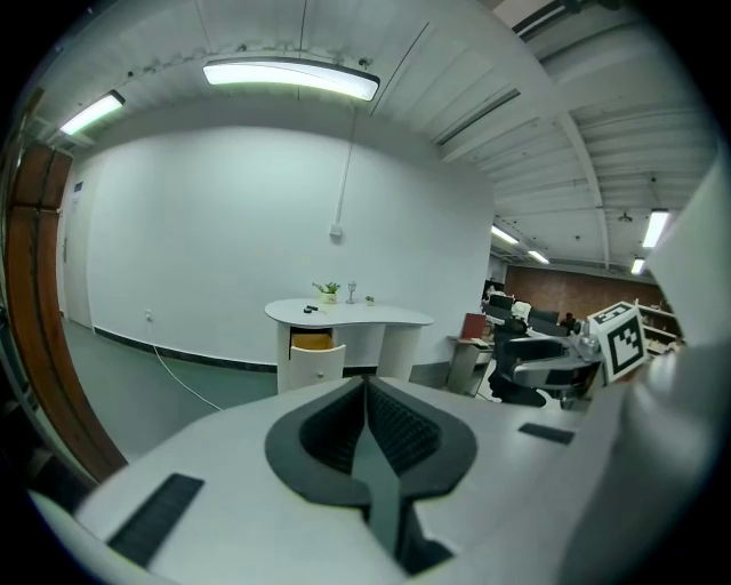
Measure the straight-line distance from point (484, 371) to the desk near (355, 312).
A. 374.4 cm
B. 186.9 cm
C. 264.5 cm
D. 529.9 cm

B

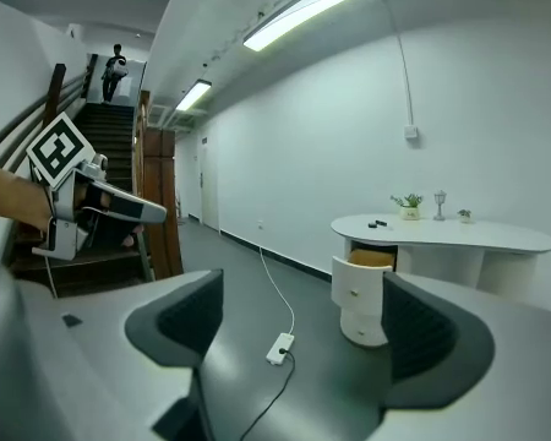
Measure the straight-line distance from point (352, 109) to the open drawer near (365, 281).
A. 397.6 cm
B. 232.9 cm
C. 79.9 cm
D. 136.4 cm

D

